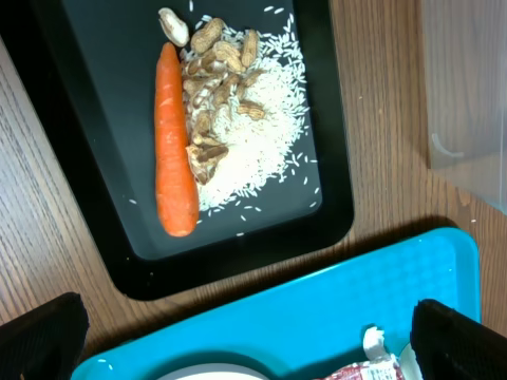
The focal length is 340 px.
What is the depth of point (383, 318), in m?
0.36
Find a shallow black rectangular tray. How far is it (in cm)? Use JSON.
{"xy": [117, 158], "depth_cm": 25.5}
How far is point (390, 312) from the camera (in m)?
0.36
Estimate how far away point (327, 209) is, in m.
0.29
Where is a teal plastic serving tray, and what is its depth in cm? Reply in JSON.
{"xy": [334, 307], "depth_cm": 34.6}
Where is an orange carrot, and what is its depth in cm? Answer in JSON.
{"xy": [176, 138], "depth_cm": 23.6}
